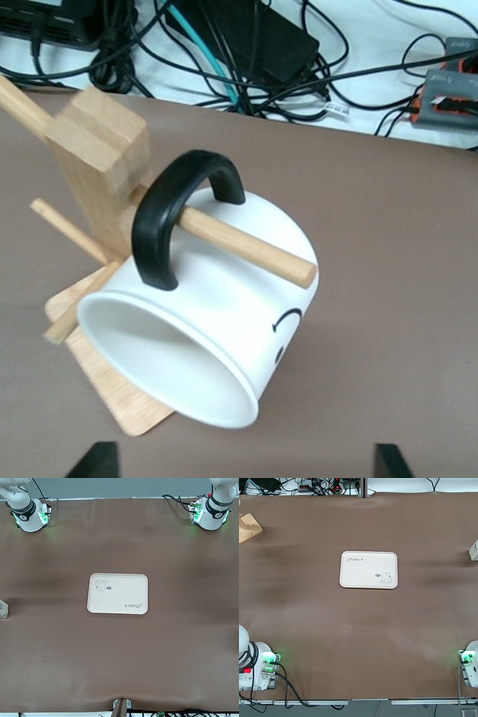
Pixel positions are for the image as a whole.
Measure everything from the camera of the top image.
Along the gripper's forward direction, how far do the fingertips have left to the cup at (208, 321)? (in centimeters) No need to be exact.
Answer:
roughly 3 cm
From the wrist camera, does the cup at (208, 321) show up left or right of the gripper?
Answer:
left
